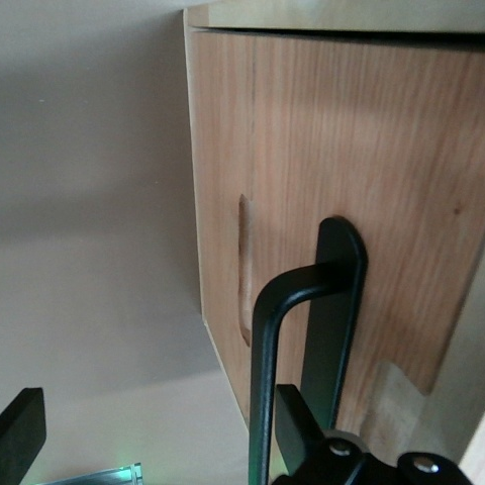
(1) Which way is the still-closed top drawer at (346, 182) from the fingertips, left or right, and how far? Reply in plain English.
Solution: The left/right gap between the gripper fingers and the still-closed top drawer at (346, 182) measures 6.9 cm right.
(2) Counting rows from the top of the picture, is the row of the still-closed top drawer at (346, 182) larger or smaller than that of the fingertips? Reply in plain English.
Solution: The row number is smaller for the still-closed top drawer at (346, 182).
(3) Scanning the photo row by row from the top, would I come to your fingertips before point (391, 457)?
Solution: Yes.
